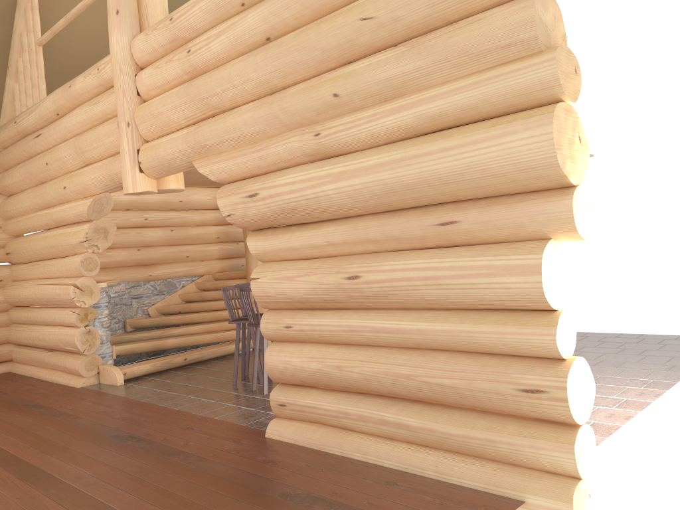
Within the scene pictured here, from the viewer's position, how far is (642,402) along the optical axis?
556cm

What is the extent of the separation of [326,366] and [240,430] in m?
1.43

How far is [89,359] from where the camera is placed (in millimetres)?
8804

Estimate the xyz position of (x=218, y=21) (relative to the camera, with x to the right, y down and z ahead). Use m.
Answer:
(-1.24, -2.38, 6.01)

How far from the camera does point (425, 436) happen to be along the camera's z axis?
432 cm

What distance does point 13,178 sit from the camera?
33.1ft

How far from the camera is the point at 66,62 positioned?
35.7 feet

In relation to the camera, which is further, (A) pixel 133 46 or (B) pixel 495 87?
(A) pixel 133 46

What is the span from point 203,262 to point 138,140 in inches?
192

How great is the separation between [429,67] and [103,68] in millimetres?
5194

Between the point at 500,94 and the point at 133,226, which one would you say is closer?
the point at 500,94

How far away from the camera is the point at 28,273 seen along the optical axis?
10.2 metres

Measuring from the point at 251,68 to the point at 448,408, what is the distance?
3465 millimetres

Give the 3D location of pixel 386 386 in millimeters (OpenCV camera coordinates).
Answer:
(360, 1012, 4522)

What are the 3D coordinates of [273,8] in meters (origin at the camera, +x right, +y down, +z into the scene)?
(-0.60, -2.21, 5.28)

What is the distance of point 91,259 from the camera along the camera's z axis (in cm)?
875

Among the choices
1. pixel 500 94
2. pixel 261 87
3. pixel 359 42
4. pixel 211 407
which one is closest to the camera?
pixel 500 94

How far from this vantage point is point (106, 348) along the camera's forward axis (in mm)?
9045

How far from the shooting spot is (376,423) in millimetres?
4653

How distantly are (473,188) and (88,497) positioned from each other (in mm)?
3617

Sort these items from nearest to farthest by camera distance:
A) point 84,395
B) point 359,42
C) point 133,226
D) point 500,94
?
point 500,94, point 359,42, point 84,395, point 133,226

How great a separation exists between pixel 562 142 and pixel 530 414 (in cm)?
171

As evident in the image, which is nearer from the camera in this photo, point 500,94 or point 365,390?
point 500,94
